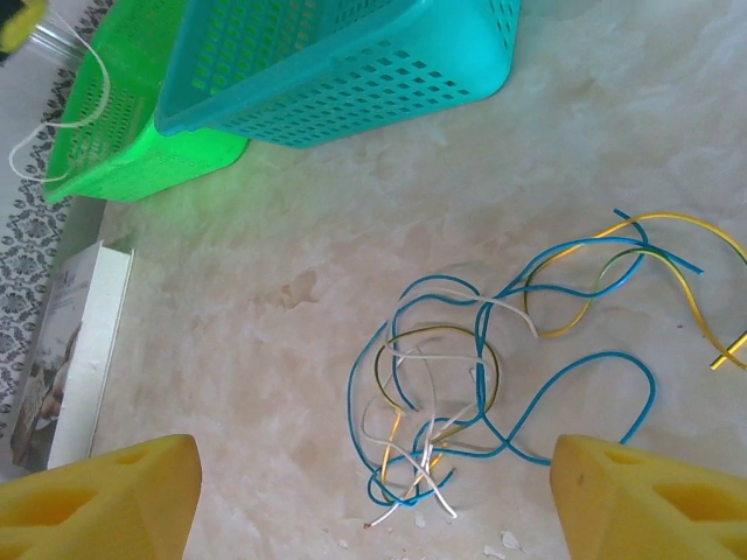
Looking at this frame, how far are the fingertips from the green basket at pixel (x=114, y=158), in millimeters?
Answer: 402 millimeters in a straight line.
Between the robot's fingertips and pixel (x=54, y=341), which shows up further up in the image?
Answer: In the image, pixel (x=54, y=341) appears further up.
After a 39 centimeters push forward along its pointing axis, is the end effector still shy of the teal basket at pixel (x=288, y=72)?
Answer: nope
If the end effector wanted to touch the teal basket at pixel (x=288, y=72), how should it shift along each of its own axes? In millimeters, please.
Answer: The TCP reaches the teal basket at pixel (x=288, y=72) after a tool-frame translation of 40 millimeters left, 69 millimeters up and 172 millimeters forward.
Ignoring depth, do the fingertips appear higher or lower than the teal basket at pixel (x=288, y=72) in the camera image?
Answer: The fingertips are lower in the camera image.
